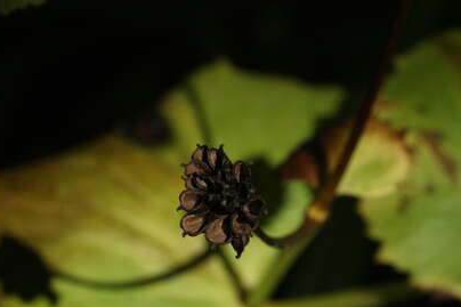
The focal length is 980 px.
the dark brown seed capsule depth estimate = 10.7 cm.
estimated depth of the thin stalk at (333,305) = 15.2 cm.
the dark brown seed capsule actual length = 1.3 cm.
